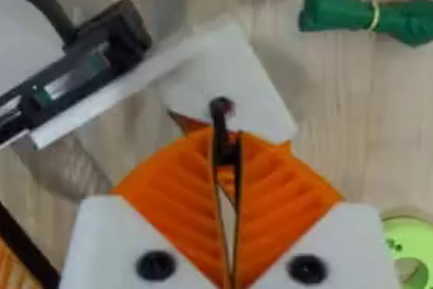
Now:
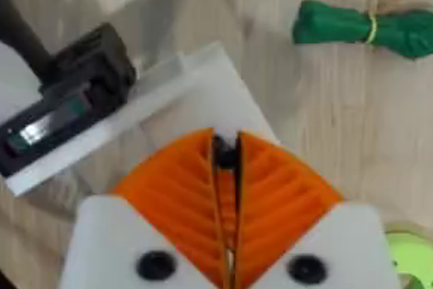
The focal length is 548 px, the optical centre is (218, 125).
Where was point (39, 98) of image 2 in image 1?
[63, 55]
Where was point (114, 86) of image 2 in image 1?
[132, 45]
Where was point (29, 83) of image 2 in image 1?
[52, 41]
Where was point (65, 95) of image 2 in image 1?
[86, 53]
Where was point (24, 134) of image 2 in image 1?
[48, 89]
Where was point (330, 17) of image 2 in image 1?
[334, 5]
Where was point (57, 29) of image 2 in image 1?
[74, 17]
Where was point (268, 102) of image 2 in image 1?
[276, 88]
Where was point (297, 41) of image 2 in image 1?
[303, 29]
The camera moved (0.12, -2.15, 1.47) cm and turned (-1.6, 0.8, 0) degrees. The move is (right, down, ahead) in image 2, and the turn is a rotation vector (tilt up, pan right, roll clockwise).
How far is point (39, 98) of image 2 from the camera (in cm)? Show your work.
Same point in image 1: (63, 55)
Lens distortion: small
With the camera's turn undone = (63, 55) rotated by (1.6, -0.8, 0) degrees = (54, 39)
Parallax in y = 39 − 98 = -59 px
Pixels from centre = 39 − 125 = -86 px
Depth = (focal length × move down − pixels from centre × move ahead) / parallax = (548 × (-2.15) − (-86) × 1.47) / (-59) = (-1178.2 − (-126.42)) / (-59) = -1051.78 / (-59) = 17.8 cm
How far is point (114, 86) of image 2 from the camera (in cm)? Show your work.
Same point in image 1: (132, 45)
Lens distortion: small
With the camera's turn undone = (132, 45) rotated by (1.6, -0.8, 0) degrees = (124, 29)
Parallax in y = 29 − 86 = -57 px
Pixels from centre = 29 − 125 = -96 px
Depth = (focal length × move down − pixels from centre × move ahead) / parallax = (548 × (-2.15) − (-96) × 1.47) / (-57) = (-1178.2 − (-141.12)) / (-57) = -1037.08 / (-57) = 18.2 cm
